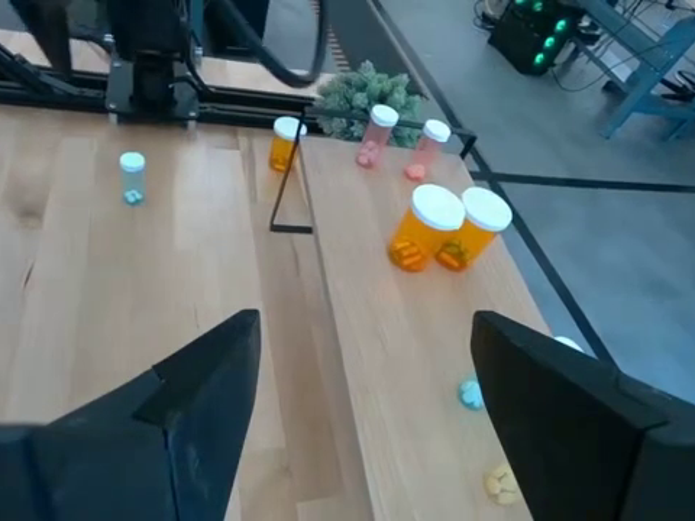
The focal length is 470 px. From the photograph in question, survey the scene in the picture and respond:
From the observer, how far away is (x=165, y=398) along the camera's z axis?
65mm

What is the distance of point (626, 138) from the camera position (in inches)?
127.23

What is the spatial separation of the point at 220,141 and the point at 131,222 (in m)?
0.21

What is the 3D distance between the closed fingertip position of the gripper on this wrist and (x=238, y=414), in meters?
0.04

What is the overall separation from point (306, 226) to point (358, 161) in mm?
152

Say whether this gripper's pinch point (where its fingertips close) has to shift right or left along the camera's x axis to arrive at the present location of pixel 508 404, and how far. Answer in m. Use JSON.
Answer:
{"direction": "right", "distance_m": 0.027}

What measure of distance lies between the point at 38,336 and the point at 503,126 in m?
2.85

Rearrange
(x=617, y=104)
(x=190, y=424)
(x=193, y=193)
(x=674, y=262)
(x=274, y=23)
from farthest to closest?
(x=617, y=104) > (x=274, y=23) > (x=674, y=262) > (x=193, y=193) > (x=190, y=424)

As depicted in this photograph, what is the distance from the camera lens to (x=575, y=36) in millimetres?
3387

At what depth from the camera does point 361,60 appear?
287.6 centimetres

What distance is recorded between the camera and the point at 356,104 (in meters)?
0.63

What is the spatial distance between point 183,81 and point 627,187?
9.292 feet

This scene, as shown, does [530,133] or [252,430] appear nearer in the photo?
[252,430]

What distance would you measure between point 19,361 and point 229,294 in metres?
0.21

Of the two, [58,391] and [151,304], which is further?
[151,304]

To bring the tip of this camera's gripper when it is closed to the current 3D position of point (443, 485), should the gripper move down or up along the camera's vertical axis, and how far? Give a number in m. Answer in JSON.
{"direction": "down", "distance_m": 0.124}

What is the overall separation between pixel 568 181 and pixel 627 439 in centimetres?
285.8

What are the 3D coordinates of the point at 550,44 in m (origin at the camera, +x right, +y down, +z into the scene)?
(1.414, -1.513, 3.318)

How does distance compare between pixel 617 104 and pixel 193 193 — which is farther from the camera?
pixel 617 104

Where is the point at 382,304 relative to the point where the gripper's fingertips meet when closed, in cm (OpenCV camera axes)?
(2.4, 1.8, 27.1)

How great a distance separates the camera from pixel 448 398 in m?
0.34

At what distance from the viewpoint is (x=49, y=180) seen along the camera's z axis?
53.7cm

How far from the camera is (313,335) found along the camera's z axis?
51.5 centimetres

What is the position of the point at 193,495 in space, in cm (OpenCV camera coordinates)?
(-2.2, 3.4, 6.6)

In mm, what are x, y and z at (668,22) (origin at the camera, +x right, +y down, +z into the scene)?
(1972, -1470, 2965)

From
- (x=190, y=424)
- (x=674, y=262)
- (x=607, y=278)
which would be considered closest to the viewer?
(x=190, y=424)

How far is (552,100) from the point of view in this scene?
3304mm
